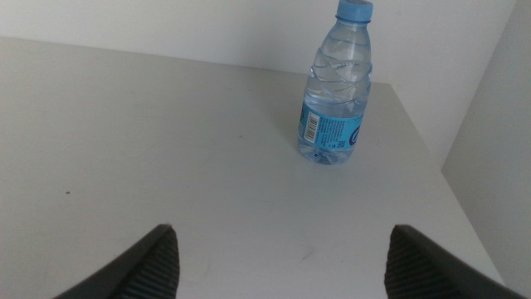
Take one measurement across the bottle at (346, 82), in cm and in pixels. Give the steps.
Physical size ≈ 6.2 cm
Endpoints: (308, 74), (369, 88)
Size in pixels = √((369 - 308)² + (88 - 74)²) = 63 px
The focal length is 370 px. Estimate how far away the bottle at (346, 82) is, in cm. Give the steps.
Depth = focal length · physical size / size in pixels = 370 · 6.2 / 63 = 36.4 cm
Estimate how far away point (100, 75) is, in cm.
54.2
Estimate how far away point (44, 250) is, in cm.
28.6
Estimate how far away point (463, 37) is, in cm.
57.5
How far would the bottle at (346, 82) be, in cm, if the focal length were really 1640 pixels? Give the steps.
Depth = focal length · physical size / size in pixels = 1640 · 6.2 / 63 = 161.4 cm
